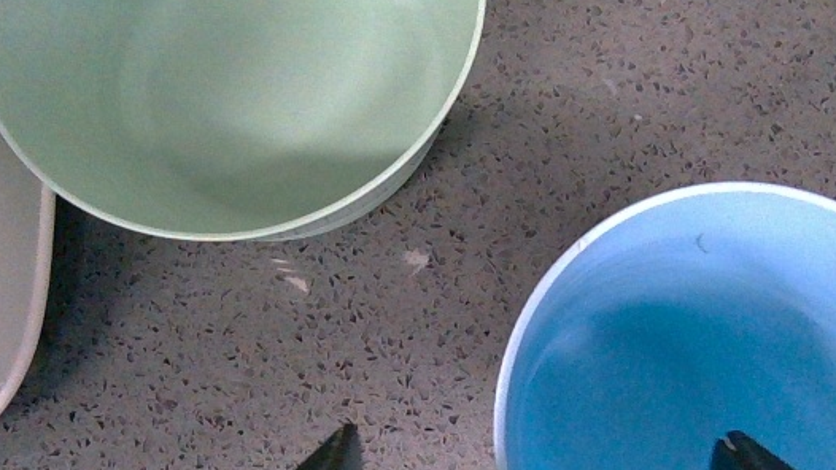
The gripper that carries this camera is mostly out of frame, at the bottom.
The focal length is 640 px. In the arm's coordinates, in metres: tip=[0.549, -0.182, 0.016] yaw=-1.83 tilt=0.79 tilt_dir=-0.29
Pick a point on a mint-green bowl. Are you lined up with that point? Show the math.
Mint-green bowl: pixel (199, 81)
Going straight down, the gripper lands at: (531, 450)
Offset right in the picture: about -0.090 m
Offset up in the picture: about 0.110 m
Picture right, in the arm's axes = (cos(yaw), sin(yaw)) = (cos(-1.83), sin(-1.83)) = (-0.256, -0.967)
Picture up, in the arm's axes = (-sin(yaw), cos(yaw)) = (0.967, -0.256)
Move = offset right * picture right + offset up * picture up = -0.090 * (-0.256, -0.967) + 0.110 * (0.967, -0.256) = (0.129, 0.059) m
New position = tip + move = (0.549, -0.182) + (0.129, 0.059) = (0.678, -0.123) m
Length of the move = sqrt(0.129^2 + 0.059^2) = 0.142 m
Lined up (within 0.02 m)? 0.142 >= 0.02, so no
